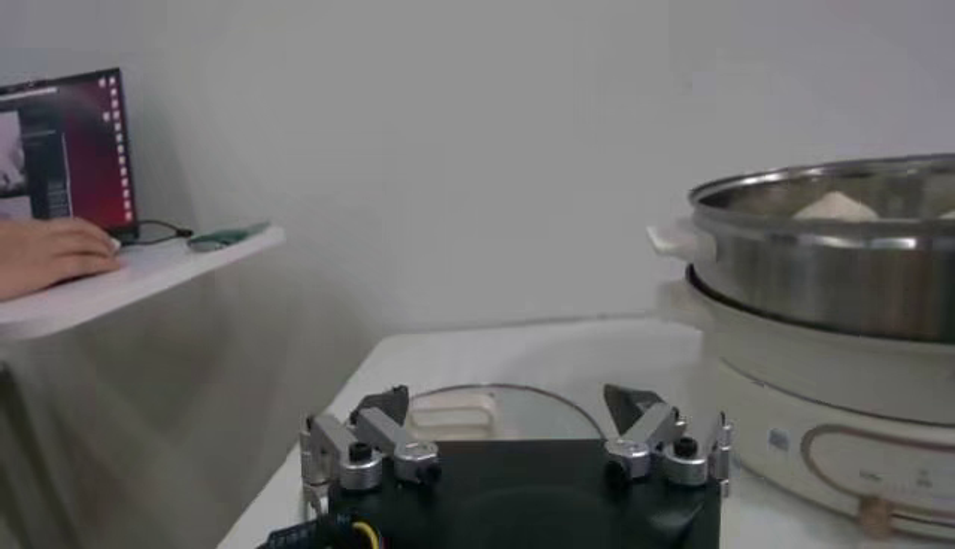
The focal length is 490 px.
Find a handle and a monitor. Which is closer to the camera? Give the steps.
Handle: pixel (678, 240), depth: about 38.8 cm
Monitor: pixel (64, 129), depth: about 72.7 cm
Depths: 38.8 < 72.7
Closer: handle
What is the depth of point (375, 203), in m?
0.757
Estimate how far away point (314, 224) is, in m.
0.781
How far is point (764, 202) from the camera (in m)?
0.495
